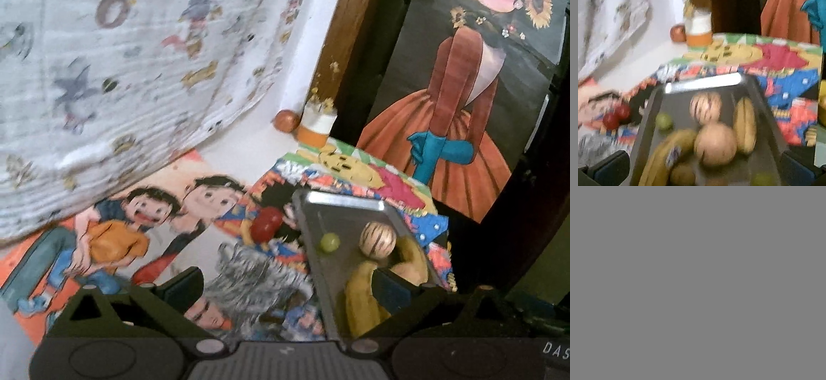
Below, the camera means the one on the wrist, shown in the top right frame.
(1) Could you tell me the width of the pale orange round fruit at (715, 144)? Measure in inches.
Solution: 2.0
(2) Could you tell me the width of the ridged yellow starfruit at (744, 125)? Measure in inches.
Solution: 1.2
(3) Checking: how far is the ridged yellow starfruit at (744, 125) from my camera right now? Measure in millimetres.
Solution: 298
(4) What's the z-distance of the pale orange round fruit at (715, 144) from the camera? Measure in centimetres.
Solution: 26.4
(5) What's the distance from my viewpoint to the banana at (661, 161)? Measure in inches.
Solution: 10.1
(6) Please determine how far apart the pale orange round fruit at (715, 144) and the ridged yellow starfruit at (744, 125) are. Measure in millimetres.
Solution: 55
